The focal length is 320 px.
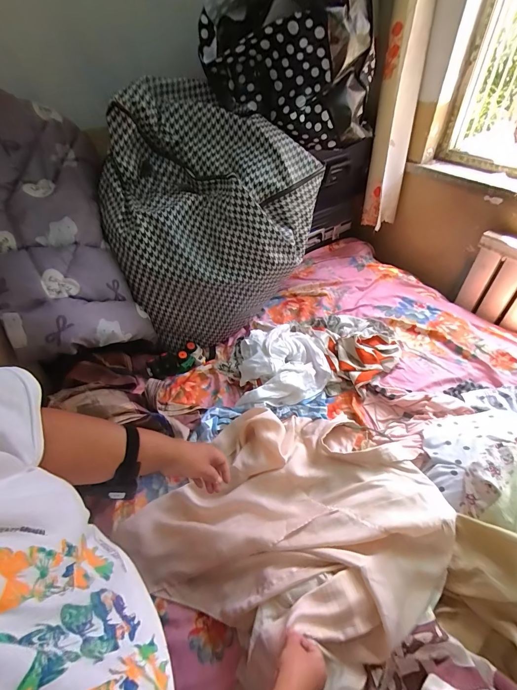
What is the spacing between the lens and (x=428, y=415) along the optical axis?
3.086 feet

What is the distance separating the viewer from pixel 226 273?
38.82 inches

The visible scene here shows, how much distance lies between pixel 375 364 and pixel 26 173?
1183mm

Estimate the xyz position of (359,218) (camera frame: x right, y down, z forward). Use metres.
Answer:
(0.503, -0.628, 1.613)

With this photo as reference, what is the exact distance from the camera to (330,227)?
154.4 cm

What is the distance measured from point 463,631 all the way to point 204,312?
996 mm

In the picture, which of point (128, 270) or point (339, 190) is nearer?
point (128, 270)

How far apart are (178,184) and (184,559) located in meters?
1.036

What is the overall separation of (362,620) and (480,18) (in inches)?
72.27

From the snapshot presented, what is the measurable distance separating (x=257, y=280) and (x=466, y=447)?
715 millimetres

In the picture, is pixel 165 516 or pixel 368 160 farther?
pixel 368 160

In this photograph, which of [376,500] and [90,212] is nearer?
[376,500]

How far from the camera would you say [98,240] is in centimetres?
98.8

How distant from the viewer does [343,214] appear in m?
1.570

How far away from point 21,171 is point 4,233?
184mm

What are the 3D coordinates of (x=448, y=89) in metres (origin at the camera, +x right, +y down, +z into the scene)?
(0.737, -0.992, 1.258)

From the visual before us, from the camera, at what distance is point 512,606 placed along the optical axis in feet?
1.978

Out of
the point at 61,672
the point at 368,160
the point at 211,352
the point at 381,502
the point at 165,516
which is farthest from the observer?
the point at 368,160

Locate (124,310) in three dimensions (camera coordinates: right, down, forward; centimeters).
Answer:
(-39.8, -10.3, 95.9)

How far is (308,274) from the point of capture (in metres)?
1.508

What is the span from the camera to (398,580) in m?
0.644

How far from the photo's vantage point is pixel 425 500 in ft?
2.332

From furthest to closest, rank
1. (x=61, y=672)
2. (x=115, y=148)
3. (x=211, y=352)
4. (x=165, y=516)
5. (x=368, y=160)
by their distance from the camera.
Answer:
1. (x=368, y=160)
2. (x=211, y=352)
3. (x=115, y=148)
4. (x=165, y=516)
5. (x=61, y=672)
